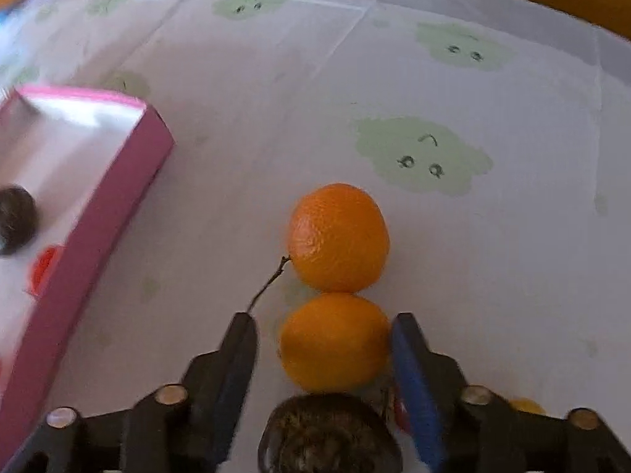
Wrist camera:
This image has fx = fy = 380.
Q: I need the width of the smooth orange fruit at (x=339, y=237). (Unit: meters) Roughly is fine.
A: About 0.04 meters
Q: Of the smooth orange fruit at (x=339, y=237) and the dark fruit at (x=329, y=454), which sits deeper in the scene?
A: The smooth orange fruit
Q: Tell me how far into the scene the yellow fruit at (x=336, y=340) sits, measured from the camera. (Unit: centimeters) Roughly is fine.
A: About 12 centimeters
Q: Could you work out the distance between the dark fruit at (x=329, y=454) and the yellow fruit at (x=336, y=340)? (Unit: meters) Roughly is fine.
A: About 0.04 meters
